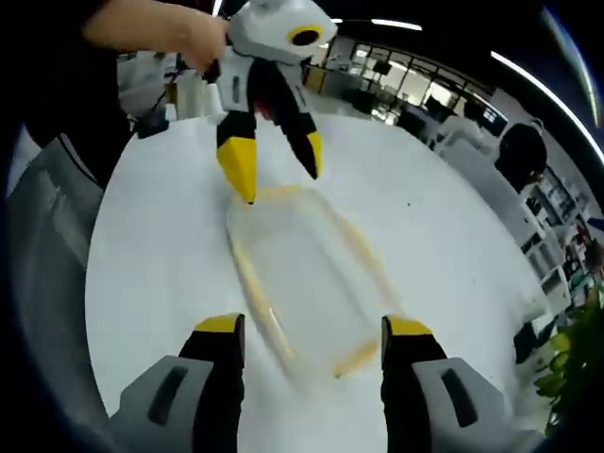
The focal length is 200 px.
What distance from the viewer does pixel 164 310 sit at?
0.16 m

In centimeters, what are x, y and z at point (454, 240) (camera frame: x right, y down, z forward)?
(31.8, 2.2, 35.5)

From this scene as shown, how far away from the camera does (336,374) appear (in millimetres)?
162

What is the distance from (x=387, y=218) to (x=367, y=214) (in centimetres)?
4.1

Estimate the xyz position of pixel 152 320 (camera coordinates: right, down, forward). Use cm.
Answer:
(-16.5, 9.5, 14.5)

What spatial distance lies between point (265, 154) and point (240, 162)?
0.924ft

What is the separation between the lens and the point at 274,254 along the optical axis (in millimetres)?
239

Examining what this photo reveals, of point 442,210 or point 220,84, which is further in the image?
point 442,210

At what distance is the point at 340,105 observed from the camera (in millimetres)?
4055

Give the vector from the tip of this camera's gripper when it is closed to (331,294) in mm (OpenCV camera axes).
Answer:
(14, 19, 93)

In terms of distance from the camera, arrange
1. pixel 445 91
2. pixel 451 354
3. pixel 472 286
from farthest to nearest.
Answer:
pixel 445 91
pixel 472 286
pixel 451 354

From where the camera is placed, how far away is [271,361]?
159 millimetres

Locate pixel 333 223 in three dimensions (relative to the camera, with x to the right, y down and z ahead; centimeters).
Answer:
(3.6, -1.0, 29.7)

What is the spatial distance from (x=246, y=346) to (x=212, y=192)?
0.23 meters

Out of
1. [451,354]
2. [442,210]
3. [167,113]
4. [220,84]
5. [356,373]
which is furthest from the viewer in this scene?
[167,113]

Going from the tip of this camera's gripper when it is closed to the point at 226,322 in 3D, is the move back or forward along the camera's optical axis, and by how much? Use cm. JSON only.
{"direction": "back", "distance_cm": 3.9}

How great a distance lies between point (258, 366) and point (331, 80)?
539.5 cm

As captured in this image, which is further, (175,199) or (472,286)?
(472,286)

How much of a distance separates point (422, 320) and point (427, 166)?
581 mm

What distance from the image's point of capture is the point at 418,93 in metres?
3.95

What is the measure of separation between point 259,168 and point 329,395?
0.36 metres

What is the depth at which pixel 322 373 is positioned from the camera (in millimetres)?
160

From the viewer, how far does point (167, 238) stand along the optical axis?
0.696ft

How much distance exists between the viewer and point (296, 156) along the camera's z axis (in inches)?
7.83

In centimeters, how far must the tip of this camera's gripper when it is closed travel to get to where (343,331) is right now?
9.1

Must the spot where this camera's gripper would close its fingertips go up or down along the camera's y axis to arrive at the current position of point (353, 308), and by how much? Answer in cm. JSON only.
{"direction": "down", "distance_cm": 3.5}
